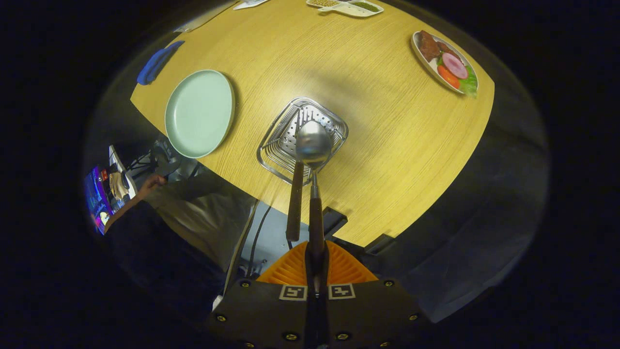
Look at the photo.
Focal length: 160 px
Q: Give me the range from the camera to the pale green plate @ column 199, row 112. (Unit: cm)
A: It's 22.9 centimeters away.
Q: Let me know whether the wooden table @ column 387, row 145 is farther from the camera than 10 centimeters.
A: yes
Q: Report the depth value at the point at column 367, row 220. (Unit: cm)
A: Somewhere near 33.8 centimeters.
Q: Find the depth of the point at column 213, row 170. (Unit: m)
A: 0.295 meters, roughly.
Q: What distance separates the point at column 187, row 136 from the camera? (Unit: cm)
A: That's 25.2 centimeters.
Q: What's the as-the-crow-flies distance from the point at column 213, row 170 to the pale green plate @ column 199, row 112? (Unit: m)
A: I get 0.147 meters.
